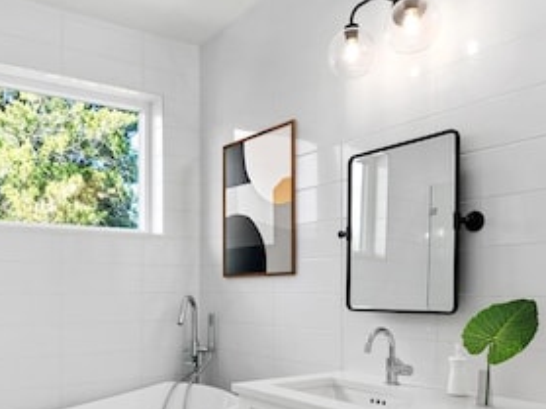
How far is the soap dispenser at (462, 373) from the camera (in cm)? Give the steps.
Opposite edges: (459, 343), (459, 397)
True span ~ 16.2 cm
Apparent span = 397 - 343 = 54 px
Focal length ~ 570 px
Depth = focal length * true span / apparent span = 570 * 16.2 / 54 = 171.0 cm
